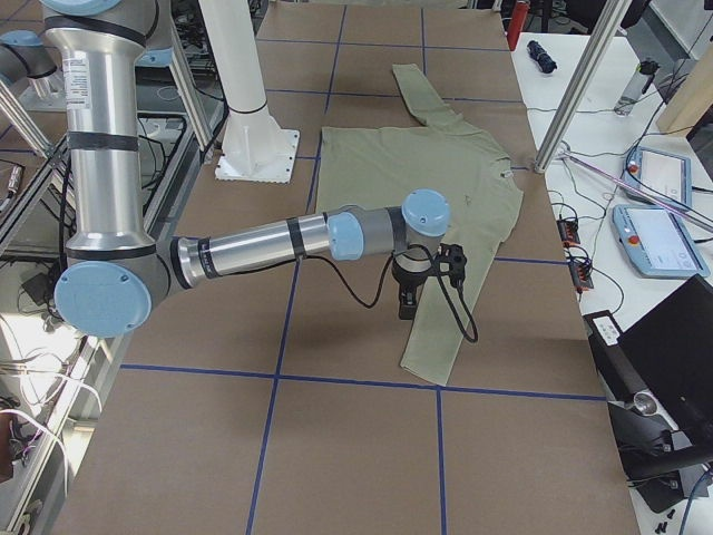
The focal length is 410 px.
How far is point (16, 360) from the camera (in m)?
1.80
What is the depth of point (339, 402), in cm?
98.3
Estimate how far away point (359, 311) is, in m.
1.12
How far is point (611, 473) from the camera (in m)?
0.90
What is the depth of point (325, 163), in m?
1.45
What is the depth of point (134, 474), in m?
0.90
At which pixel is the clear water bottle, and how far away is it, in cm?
(635, 88), 183.4 cm
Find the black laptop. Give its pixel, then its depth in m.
(663, 360), 0.897 m
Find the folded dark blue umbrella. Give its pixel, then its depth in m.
(543, 58), 1.994 m
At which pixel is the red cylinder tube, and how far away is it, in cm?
(517, 20), 197.8 cm
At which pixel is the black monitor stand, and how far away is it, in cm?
(653, 455), 97.4 cm
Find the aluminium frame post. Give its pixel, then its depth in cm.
(596, 46), 107.4 cm
